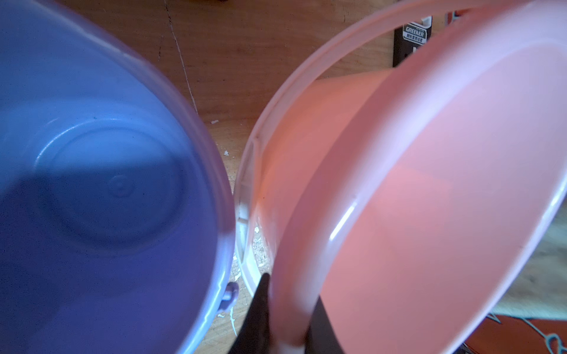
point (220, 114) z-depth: 11.0 inches
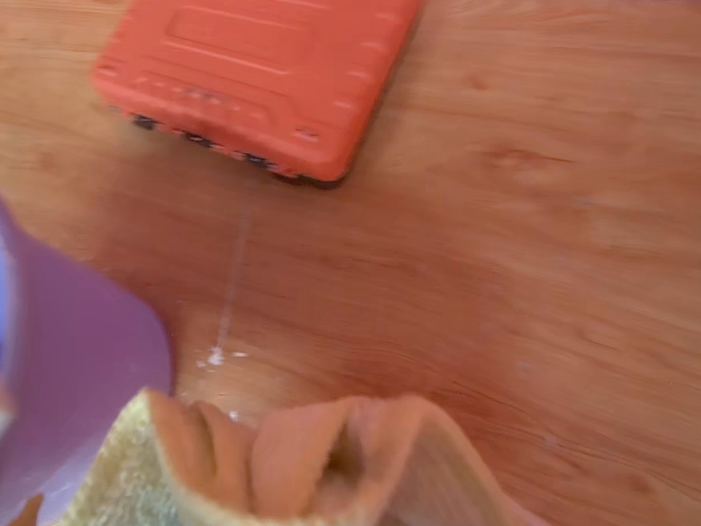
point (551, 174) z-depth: 12.9 inches
